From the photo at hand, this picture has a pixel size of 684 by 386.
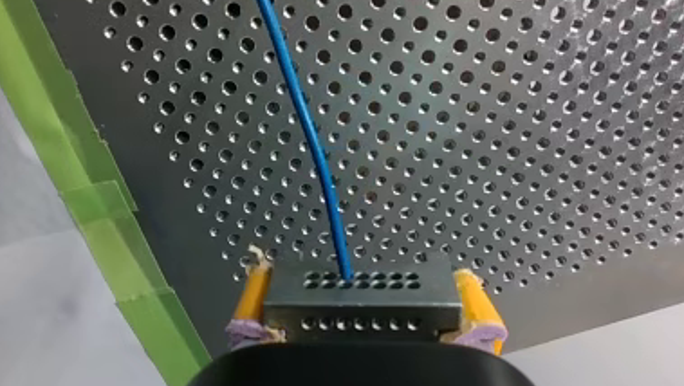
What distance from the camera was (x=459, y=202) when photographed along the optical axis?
360 millimetres

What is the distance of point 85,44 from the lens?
0.998 feet

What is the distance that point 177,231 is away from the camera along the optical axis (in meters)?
0.36

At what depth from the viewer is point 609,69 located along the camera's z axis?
32.4cm

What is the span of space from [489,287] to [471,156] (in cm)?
10.6

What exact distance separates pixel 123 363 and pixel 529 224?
31.3cm

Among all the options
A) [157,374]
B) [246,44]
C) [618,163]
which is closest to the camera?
[246,44]

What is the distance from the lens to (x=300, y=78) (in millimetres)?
318

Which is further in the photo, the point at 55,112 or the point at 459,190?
the point at 459,190

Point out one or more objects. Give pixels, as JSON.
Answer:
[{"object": "blue cable", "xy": [302, 116]}, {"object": "dark connector", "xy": [360, 298]}]

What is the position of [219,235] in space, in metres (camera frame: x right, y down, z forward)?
(-0.082, 0.028, 0.363)

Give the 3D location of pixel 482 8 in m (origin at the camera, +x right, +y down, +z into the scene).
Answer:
(0.080, -0.105, 0.310)

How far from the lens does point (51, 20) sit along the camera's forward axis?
0.30m

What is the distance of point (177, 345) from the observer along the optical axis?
1.320 ft

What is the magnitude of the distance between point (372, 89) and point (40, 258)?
0.24 metres

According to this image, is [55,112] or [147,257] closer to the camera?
[55,112]

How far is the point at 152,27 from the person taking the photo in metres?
0.30

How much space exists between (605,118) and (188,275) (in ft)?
0.96
